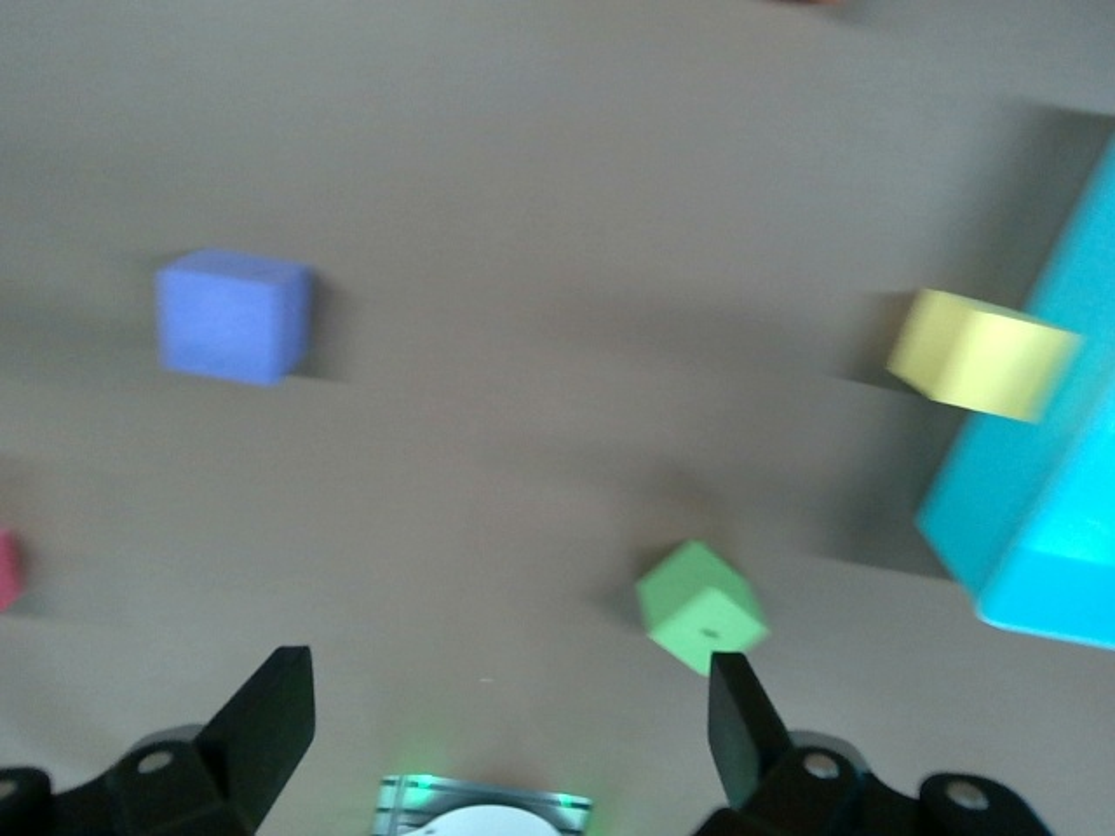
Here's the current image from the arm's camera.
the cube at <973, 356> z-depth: 15.9 inches
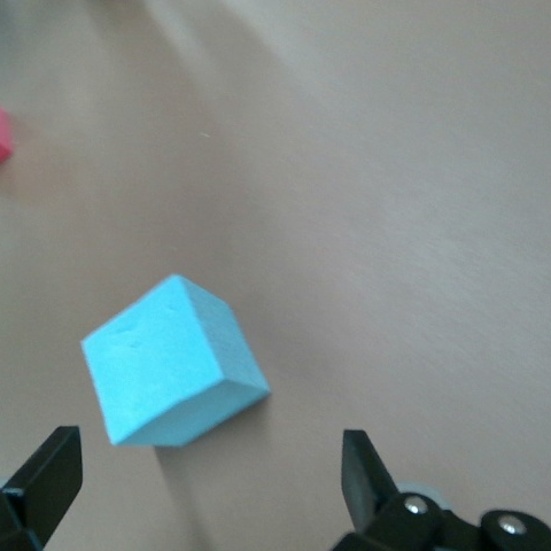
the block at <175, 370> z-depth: 7.9 inches
